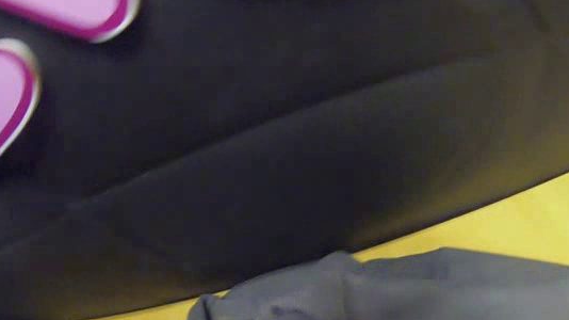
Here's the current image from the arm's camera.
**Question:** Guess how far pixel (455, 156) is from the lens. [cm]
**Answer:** About 25.8 centimeters.

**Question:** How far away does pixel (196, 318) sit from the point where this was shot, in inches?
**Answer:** About 13.7 inches.

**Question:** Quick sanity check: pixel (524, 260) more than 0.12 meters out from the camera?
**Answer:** Yes.

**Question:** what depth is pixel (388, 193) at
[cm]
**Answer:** About 28.2 centimeters.

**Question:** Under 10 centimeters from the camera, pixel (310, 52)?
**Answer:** No.

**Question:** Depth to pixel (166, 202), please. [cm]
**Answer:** About 24.2 centimeters.

